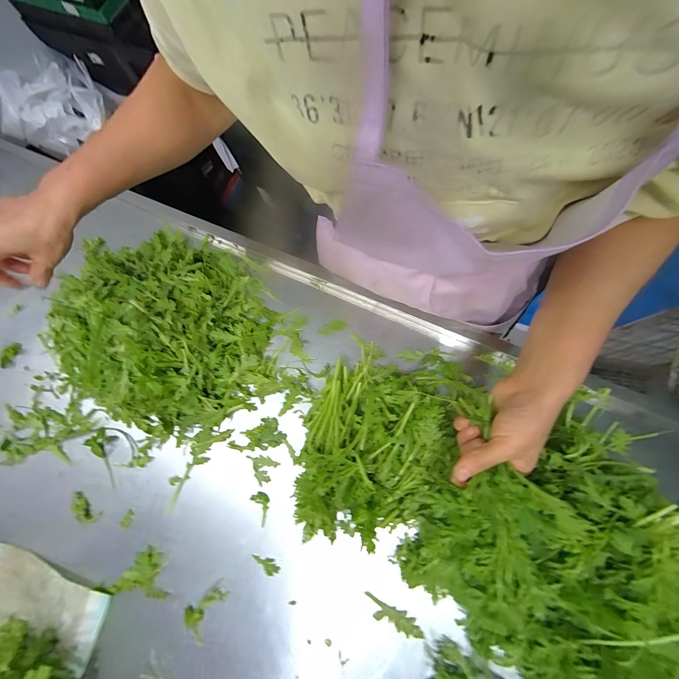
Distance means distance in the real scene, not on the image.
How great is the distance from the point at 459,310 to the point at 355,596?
0.377 meters

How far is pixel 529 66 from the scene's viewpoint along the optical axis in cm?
13.7

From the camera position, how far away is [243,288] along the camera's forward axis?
47.1 cm

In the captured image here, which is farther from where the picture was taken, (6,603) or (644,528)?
(6,603)

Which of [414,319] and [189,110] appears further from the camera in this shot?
[414,319]

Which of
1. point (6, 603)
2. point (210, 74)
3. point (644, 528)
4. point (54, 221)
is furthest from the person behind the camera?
point (6, 603)

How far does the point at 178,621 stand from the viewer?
1.183ft

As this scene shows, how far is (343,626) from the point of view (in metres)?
0.350

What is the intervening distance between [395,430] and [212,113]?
429 millimetres

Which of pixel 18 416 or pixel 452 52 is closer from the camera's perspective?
pixel 452 52

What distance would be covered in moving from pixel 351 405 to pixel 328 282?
0.198 meters

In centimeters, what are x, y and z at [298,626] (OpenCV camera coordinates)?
(-5.1, 35.1, 35.6)

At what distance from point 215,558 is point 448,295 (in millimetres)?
447

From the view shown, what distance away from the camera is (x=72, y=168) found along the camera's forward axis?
0.989ft

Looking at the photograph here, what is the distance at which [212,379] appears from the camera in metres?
0.419

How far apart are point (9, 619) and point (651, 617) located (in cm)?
70.1

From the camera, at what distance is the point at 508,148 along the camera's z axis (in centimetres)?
16.7

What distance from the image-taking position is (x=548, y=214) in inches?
9.09

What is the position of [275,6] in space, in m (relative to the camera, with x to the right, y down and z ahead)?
(-0.033, -0.172, 0.150)

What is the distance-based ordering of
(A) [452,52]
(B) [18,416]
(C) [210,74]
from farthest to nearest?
1. (B) [18,416]
2. (C) [210,74]
3. (A) [452,52]

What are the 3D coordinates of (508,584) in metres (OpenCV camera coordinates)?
(0.145, 0.210, 0.249)

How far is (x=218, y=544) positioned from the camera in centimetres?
38.6

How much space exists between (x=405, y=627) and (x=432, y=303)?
378 millimetres
